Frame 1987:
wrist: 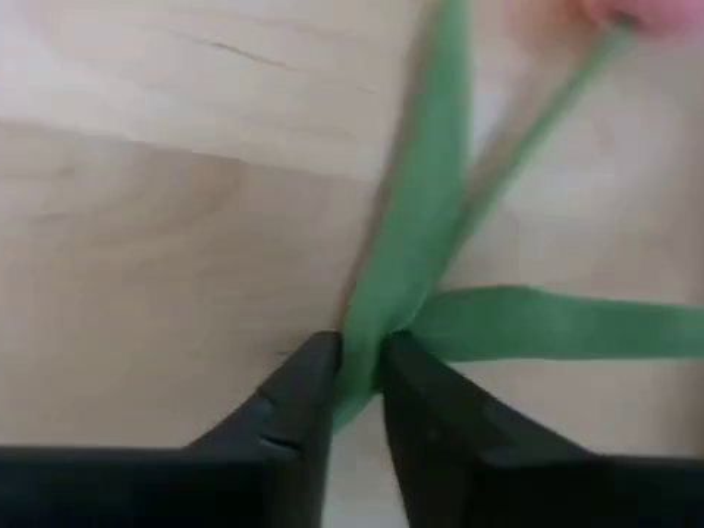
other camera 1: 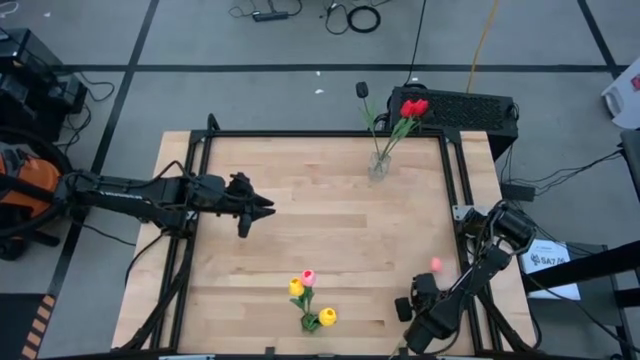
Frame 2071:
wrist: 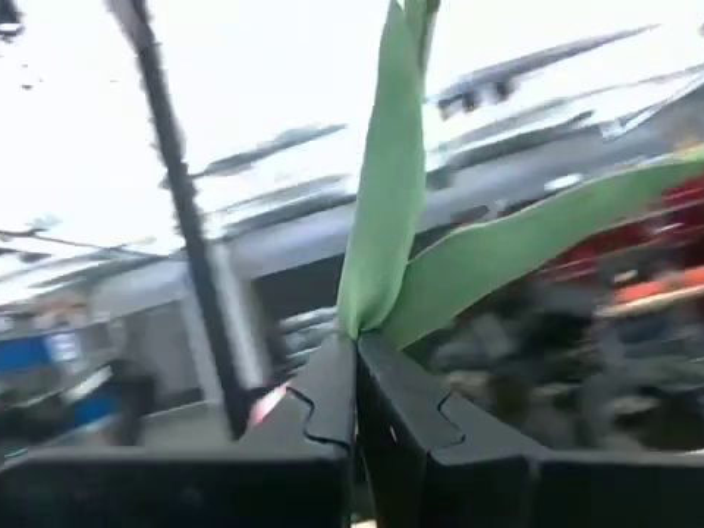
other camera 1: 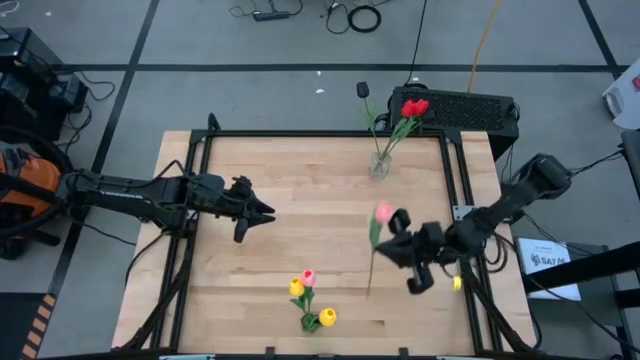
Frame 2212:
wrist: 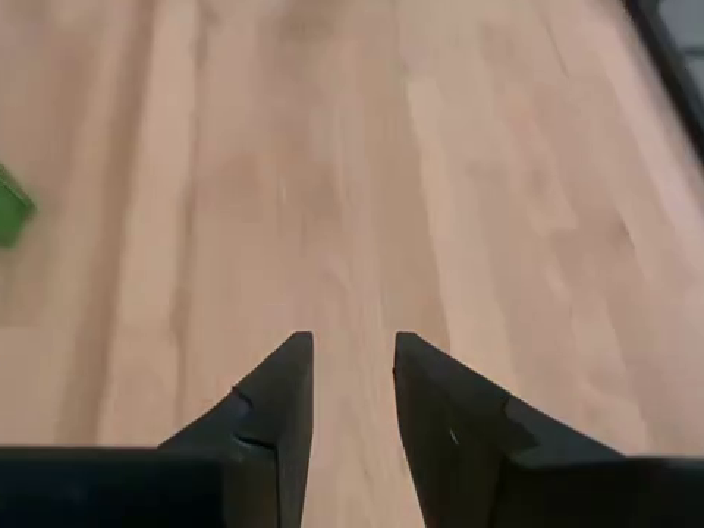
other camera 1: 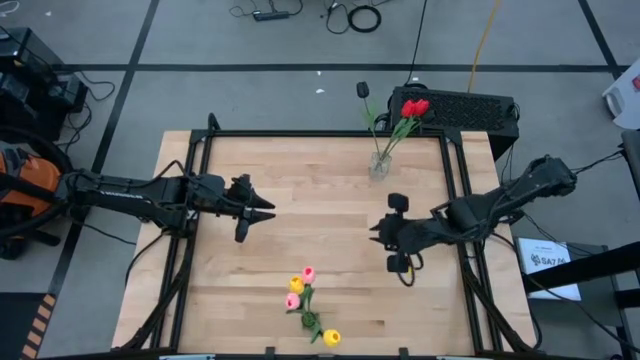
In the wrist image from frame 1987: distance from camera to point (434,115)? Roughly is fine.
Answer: Point (434,115) is at a depth of 9 centimeters.
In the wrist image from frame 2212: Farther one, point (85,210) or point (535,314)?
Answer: Between point (85,210) and point (535,314), the greater distance from the camera belongs to point (535,314).
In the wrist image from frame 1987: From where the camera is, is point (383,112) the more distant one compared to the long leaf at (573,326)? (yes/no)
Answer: no
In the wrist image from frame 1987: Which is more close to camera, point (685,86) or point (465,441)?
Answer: Point (685,86) and point (465,441) differ in depth, and the closer of them is point (465,441).
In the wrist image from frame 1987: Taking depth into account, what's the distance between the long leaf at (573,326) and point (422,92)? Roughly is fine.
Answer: In the real scene, the long leaf at (573,326) and point (422,92) are separated by 6 centimeters, point to point.
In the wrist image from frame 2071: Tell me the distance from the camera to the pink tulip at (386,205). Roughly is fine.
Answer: Relative to the camera, the pink tulip at (386,205) sits at a depth of 12 centimeters.
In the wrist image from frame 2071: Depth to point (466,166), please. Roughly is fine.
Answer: The estimated depth of point (466,166) from the camera is 502 centimeters.
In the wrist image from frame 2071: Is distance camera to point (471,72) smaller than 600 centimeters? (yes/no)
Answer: yes
